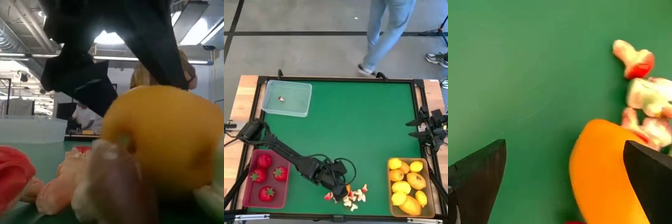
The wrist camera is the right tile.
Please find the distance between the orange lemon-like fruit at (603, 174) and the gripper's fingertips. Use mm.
Around 30 millimeters.
